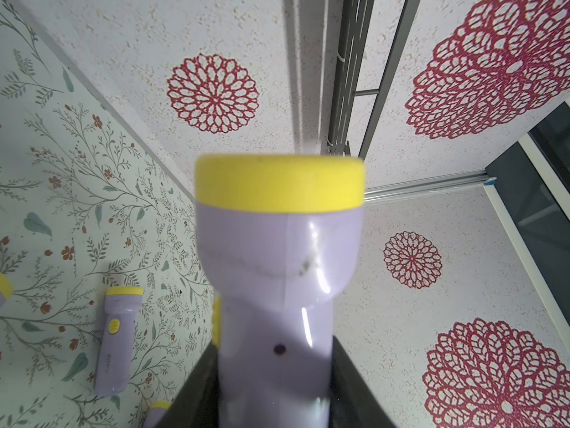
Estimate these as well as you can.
1. From the camera's point of view, how much farther is the spot at (476, 157) than the spot at (244, 106) (centimeters)? Leave out the unit.
28.4
2. Between the spot at (23, 396) and the spot at (476, 157), how far is it (centimeters)? Leave out the unit.
103.6
3. Relative to the camera, is the spot at (88, 97) nearer than the spot at (174, 281)?
yep
